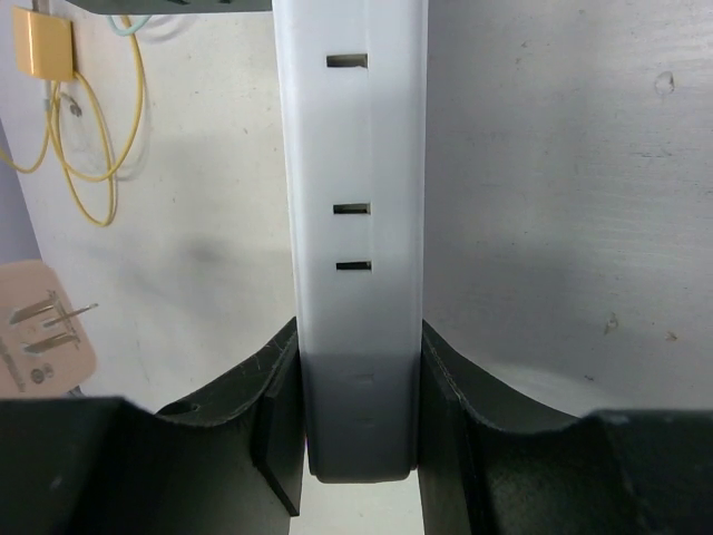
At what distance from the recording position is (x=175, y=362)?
354mm

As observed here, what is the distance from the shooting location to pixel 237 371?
96 millimetres

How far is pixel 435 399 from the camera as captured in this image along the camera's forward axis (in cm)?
9.2

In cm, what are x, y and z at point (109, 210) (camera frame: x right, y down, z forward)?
(-20.9, -5.3, 35.4)

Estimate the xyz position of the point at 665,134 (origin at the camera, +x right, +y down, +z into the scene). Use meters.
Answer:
(0.075, -0.035, 0.108)

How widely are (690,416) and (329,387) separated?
8.4cm

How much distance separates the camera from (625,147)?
0.374ft

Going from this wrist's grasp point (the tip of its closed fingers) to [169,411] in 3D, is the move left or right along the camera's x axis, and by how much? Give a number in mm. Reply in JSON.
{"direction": "left", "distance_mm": 31}

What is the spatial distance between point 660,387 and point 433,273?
3.10 inches

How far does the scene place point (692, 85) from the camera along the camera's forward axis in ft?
0.335

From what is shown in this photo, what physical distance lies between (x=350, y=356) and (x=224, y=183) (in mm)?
167

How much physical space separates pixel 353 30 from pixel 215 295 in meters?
0.225

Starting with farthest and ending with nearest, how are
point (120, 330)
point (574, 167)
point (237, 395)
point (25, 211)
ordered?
point (25, 211)
point (120, 330)
point (574, 167)
point (237, 395)

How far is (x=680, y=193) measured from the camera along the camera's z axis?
10.9 cm

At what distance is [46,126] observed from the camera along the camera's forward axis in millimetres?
390

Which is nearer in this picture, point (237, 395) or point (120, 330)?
point (237, 395)

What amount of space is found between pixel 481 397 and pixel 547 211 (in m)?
0.075

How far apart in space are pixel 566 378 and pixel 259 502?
10.9cm

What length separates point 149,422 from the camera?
0.135 ft

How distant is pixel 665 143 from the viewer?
0.108 meters

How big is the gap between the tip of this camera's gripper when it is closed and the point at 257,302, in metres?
0.117

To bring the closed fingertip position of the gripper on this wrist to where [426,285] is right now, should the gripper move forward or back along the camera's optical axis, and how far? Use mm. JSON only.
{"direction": "forward", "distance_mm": 20}

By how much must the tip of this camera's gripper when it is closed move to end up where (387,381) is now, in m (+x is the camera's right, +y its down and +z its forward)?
(0.007, 0.008, -0.042)

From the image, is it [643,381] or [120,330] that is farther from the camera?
[120,330]

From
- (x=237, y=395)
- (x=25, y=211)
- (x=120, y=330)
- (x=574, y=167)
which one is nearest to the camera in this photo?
(x=237, y=395)

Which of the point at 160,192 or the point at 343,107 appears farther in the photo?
the point at 160,192

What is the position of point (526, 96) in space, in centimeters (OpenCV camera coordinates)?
(4.7, -5.2, 12.7)
